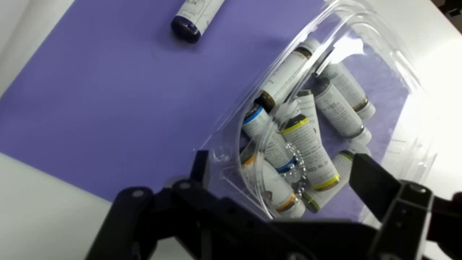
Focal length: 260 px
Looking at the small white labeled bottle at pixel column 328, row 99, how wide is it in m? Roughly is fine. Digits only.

0.02

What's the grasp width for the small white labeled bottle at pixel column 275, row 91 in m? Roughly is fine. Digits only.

0.02

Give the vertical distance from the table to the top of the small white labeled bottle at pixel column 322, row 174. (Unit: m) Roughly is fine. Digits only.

0.05

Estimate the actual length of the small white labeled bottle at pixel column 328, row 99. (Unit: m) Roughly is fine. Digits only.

0.08

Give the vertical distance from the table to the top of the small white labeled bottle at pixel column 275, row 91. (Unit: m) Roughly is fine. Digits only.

0.03

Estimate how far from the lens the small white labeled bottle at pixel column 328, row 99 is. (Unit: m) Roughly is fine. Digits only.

0.24

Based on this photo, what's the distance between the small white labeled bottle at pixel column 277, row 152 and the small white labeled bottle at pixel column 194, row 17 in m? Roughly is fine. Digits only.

0.12

